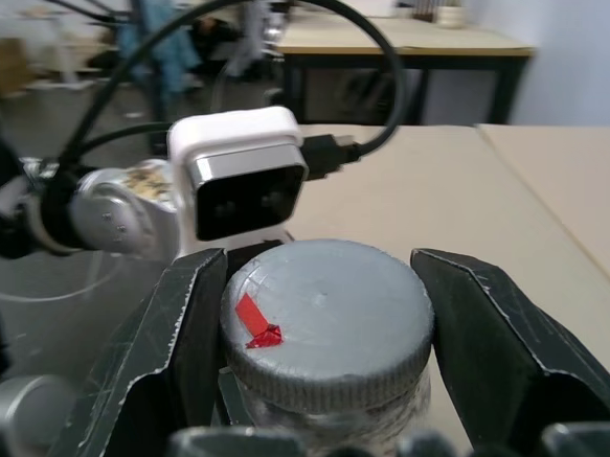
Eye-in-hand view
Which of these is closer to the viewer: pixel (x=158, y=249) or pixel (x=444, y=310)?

Pixel (x=444, y=310)

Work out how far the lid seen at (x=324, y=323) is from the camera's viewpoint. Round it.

8 cm

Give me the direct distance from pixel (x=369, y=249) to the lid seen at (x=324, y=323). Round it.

3 cm

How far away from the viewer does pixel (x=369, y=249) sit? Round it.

10 cm

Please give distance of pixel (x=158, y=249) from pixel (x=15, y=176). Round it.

13 cm

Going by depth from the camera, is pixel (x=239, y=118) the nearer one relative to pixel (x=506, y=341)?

Nope

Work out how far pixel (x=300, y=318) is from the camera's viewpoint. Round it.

8 cm

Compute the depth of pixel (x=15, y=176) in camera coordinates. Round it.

30 cm

